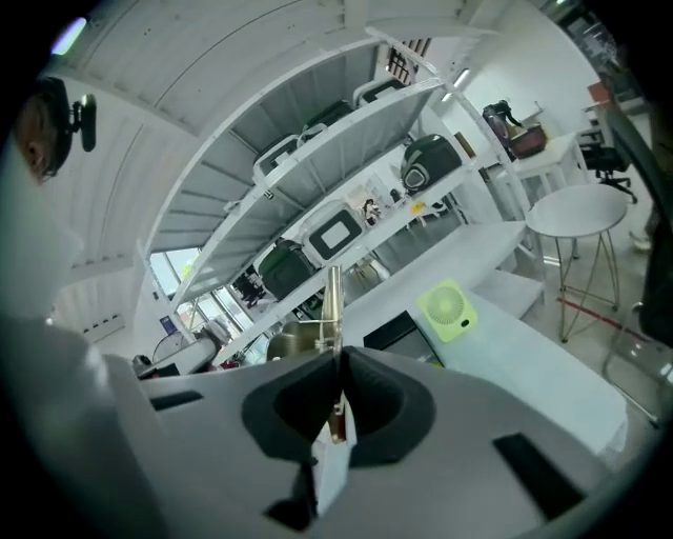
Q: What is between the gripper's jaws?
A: A slender, shiny metallic object
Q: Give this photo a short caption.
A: Wrist-camera view of a white workspace with shelves
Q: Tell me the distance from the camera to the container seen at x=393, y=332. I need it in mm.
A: 511
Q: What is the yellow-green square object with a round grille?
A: It looks like a small portable fan.
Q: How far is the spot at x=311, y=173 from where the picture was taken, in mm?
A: 691
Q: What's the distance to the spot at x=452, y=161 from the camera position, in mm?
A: 669
